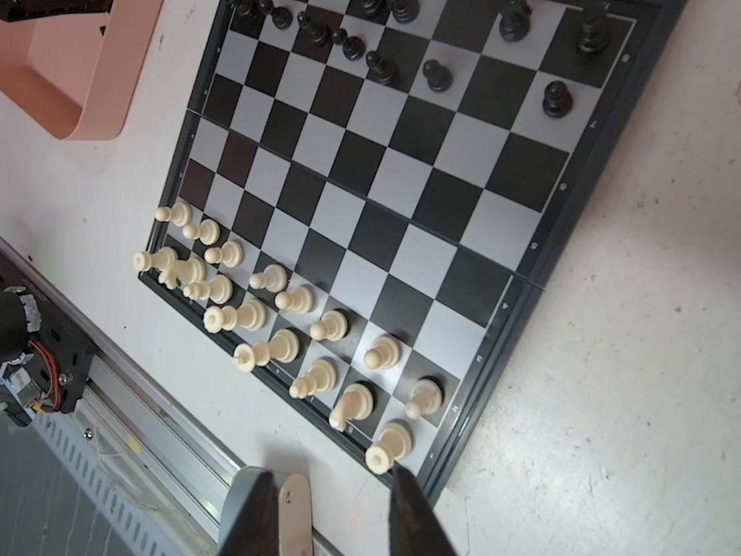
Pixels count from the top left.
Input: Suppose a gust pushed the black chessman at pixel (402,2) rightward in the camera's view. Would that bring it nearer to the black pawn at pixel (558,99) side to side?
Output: yes
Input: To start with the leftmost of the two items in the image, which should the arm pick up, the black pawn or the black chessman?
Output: the black chessman
